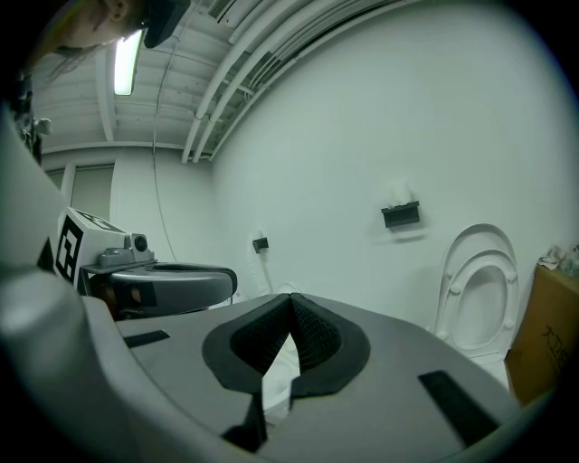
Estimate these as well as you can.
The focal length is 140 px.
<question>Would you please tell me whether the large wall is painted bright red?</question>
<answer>No, it isn't.</answer>
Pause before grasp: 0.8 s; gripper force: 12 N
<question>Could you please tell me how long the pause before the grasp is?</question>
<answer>0.8 s</answer>
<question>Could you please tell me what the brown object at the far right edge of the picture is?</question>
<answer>It is a cardboard box.</answer>
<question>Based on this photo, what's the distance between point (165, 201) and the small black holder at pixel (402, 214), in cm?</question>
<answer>roughly 259.4 centimeters</answer>
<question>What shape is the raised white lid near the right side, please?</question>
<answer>It is a rounded oval.</answer>
